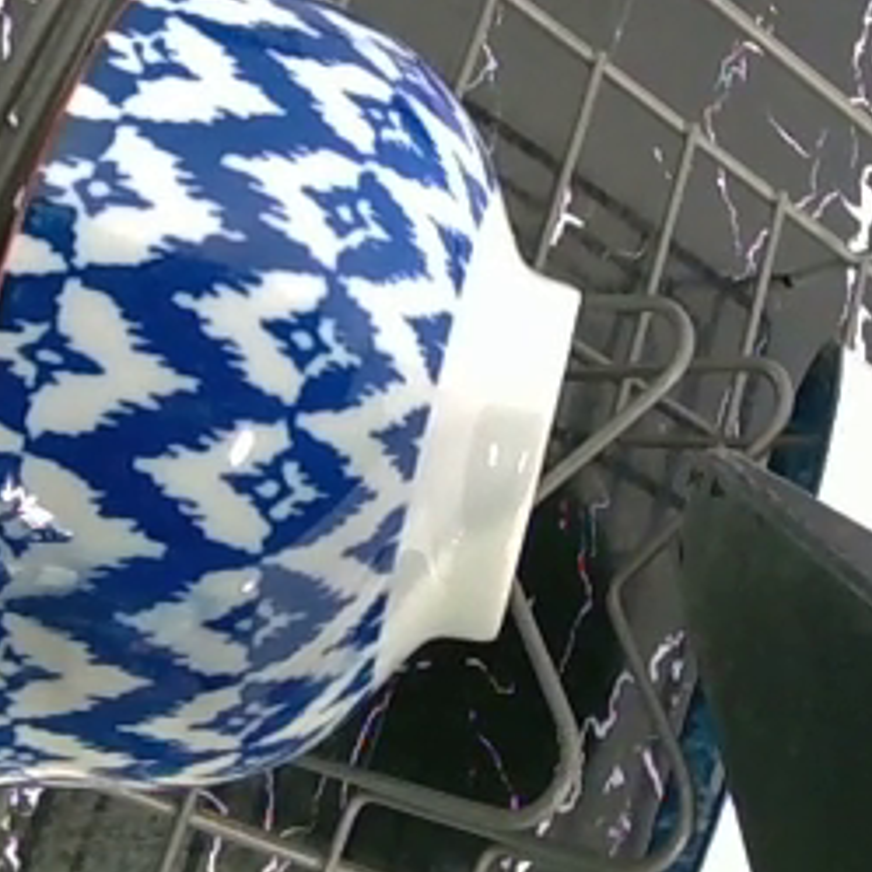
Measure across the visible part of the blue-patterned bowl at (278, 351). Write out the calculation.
Actual size ≈ 9.2 cm
Edge pixels: (165, 783), (355, 22)
Size in pixels = sqrt((355 - 165)^2 + (783 - 22)^2) = 784 px
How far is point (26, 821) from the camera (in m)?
0.232
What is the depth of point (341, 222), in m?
0.147
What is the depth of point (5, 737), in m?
0.148
